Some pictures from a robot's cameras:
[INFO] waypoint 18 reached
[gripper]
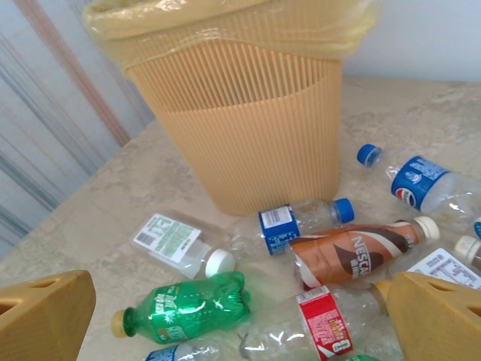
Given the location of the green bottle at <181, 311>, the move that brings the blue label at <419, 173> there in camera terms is 10.6 inches to the left, 5.7 inches down and 1.3 inches back.
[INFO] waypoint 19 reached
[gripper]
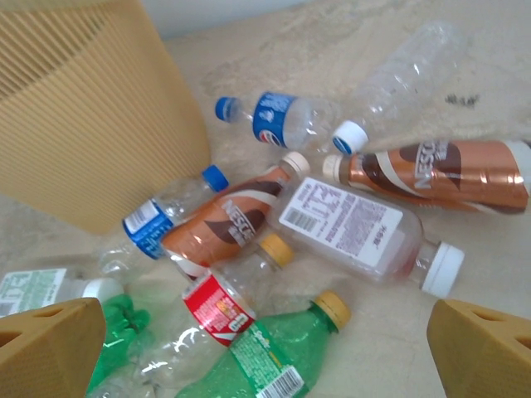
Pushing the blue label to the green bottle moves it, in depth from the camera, closer
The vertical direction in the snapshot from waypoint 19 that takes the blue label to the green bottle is down.
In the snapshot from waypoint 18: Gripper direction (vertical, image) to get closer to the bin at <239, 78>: up.
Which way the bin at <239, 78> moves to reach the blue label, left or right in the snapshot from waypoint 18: right.
